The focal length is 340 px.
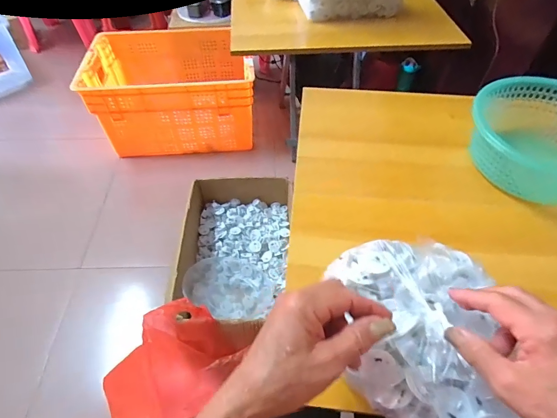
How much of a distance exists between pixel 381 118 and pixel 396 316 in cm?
46.8

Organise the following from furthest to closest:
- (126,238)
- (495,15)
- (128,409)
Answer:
(126,238) > (495,15) > (128,409)

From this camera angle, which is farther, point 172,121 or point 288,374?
point 172,121

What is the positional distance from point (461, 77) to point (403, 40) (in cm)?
26.0

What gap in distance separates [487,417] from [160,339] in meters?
0.561

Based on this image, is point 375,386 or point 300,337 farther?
point 375,386

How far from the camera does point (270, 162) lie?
4.502 feet

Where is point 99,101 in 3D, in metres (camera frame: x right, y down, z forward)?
(-0.588, -0.351, 1.102)

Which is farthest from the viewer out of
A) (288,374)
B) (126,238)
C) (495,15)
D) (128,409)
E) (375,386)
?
(126,238)

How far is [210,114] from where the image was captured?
1181mm

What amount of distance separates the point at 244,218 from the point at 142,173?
46.5 cm

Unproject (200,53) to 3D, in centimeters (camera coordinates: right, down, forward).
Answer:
(-31.8, -63.0, 137.9)

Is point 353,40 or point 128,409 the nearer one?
point 128,409

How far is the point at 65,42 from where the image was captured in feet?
6.394

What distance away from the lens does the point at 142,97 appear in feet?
3.627

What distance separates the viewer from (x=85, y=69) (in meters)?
1.125

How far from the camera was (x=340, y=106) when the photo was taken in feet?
2.276

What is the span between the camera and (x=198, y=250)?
101.8 cm

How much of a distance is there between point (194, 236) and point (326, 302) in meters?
0.779

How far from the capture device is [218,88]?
1124 millimetres

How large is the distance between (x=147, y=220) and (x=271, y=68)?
925 millimetres

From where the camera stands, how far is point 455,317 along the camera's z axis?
1.171 feet

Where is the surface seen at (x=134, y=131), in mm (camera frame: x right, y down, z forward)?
(-518, -278, 1213)
